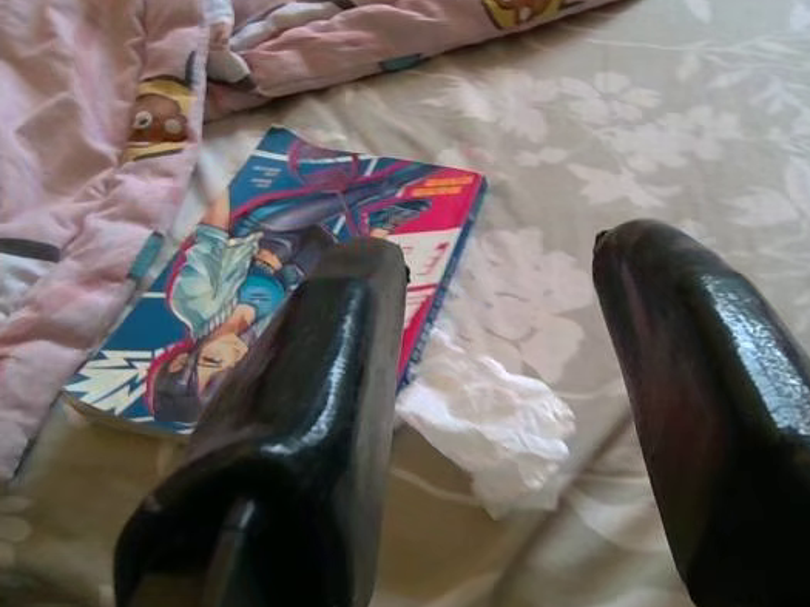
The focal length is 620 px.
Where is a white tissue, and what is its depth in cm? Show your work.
Location: (499, 422)
Opposite edges: (404, 390), (558, 470)
Size in the image = √((558 - 404)² + (470 - 390)²) = 174 px
Actual size ≈ 7.7 cm
Depth = focal length · actual size / size in the image = 620 · 7.7 / 174 = 27.4 cm
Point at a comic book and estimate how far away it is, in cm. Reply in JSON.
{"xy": [300, 198], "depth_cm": 37.8}
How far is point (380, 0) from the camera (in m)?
0.479
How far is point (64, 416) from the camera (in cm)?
29.6
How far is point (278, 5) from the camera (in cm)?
47.9
